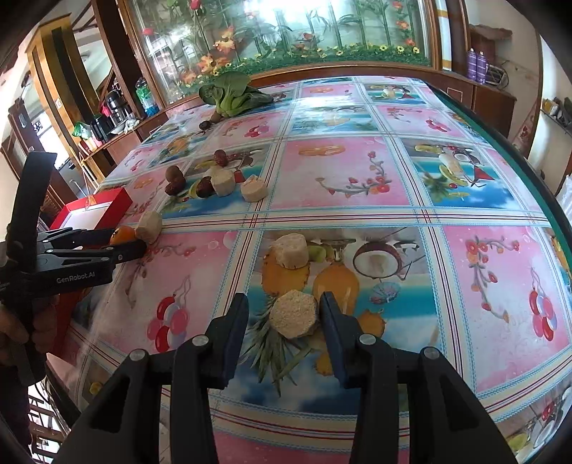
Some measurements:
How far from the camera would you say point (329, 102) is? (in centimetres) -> Approximately 34.4 cm.
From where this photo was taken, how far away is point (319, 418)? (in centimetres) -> It's about 7.9 cm away.
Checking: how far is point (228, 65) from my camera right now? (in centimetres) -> Roughly 95.4 cm from the viewpoint.
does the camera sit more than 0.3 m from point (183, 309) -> No
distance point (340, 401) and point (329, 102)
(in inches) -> The distance is about 16.9 in.
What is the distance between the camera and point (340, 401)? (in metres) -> 0.083 m or so.
